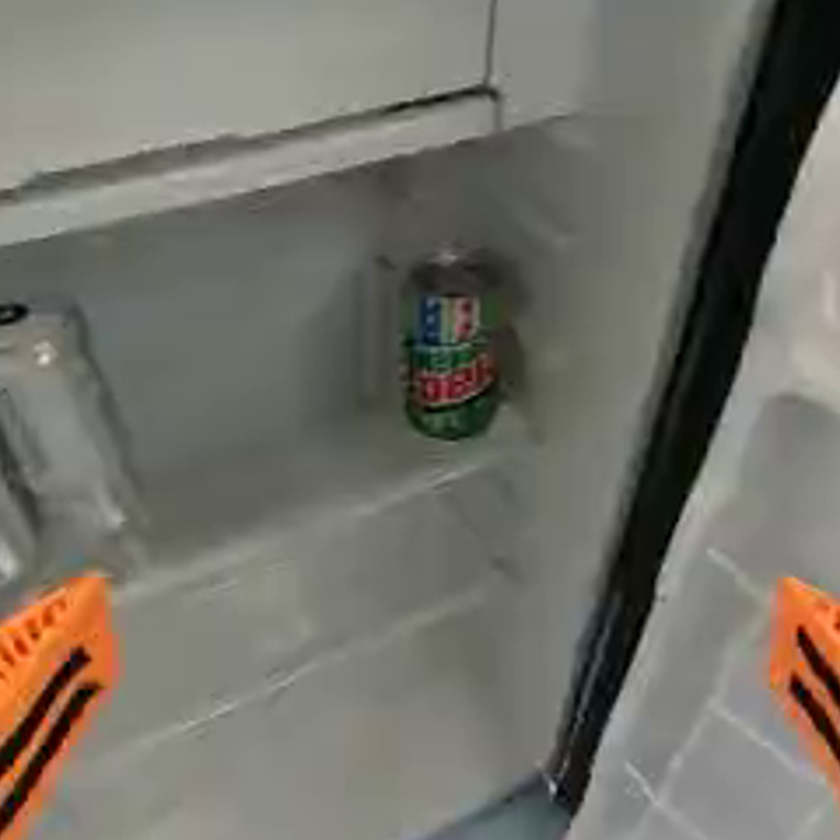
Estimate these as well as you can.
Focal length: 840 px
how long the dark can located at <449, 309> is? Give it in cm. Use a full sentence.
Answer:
In real life, the dark can located at <449, 309> is about 12.6 centimetres long.
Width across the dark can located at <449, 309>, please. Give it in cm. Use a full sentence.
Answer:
Edge to edge, the dark can located at <449, 309> spans 5.6 centimetres.
